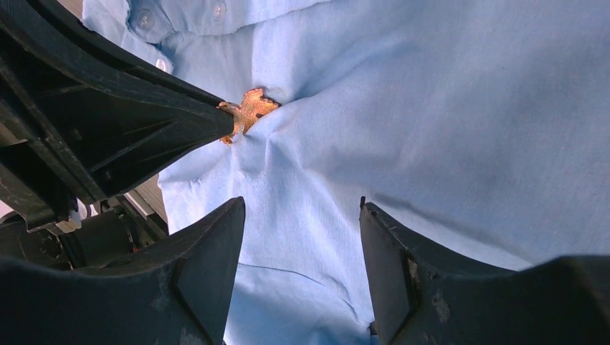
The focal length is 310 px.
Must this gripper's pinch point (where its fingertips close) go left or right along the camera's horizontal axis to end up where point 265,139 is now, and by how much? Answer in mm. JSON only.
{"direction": "left", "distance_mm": 23}

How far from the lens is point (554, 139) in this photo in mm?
111

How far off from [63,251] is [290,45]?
1.096 ft

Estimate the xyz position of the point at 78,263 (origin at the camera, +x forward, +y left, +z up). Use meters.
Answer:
(0.336, 0.250, -0.098)

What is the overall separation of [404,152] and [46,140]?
0.494 feet

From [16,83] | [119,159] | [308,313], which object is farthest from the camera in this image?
[308,313]

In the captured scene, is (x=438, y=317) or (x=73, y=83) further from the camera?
(x=73, y=83)

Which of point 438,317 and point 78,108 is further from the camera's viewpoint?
point 78,108

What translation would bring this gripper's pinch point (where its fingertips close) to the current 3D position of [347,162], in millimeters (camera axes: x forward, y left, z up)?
(27, -26, 23)

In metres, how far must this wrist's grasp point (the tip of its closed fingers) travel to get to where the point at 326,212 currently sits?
0.049

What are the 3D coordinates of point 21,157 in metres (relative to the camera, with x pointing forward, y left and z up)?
(0.118, 0.110, 0.006)

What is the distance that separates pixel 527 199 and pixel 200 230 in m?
0.126

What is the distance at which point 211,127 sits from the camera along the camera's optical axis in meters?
0.171

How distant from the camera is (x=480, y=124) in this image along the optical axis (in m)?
0.126

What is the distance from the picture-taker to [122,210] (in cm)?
39.2

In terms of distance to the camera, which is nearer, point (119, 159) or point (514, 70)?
point (514, 70)

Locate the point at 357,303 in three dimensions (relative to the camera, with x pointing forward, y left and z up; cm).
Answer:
(19.5, -3.2, -8.2)

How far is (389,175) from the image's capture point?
16.2cm

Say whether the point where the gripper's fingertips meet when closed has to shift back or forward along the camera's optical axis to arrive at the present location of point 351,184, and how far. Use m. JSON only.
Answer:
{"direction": "forward", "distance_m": 0.030}

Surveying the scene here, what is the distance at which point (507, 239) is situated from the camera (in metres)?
0.134

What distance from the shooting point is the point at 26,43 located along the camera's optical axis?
91 millimetres

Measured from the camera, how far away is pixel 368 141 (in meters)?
0.163

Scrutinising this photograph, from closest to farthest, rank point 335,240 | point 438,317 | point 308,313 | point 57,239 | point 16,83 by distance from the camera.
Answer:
1. point 438,317
2. point 16,83
3. point 335,240
4. point 308,313
5. point 57,239

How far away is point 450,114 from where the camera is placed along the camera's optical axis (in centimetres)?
13.2

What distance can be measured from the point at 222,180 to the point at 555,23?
0.635ft

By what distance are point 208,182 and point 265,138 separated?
6.3cm

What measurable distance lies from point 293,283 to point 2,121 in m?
0.179
